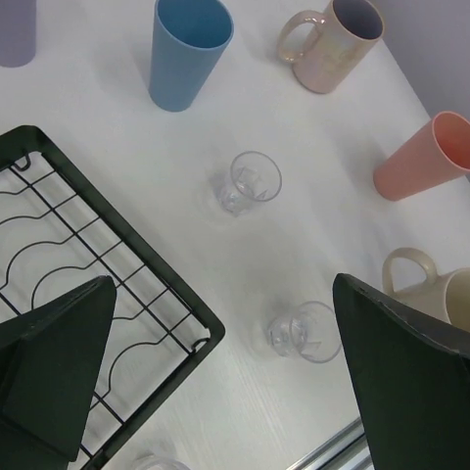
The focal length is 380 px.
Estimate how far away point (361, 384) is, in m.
0.119
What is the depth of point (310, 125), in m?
0.584
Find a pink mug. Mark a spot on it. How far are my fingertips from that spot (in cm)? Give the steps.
Where the fingertips would meet: pixel (222, 284), depth ~ 14.9 cm
Pink mug: pixel (429, 166), depth ~ 49.2 cm
Forward = object depth - fingertip depth = 49.2 - 14.9 = 34.3 cm
Right of the fingertips ~ 27.0 cm
Down from the fingertips ~ -10.8 cm
Straight-line distance = sqrt(forward**2 + right**2 + down**2) = sqrt(34.3**2 + 27.0**2 + (-10.8)**2) = 45.0 cm
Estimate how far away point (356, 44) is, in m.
0.513
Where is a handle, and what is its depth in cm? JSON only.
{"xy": [305, 17], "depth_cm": 51.6}
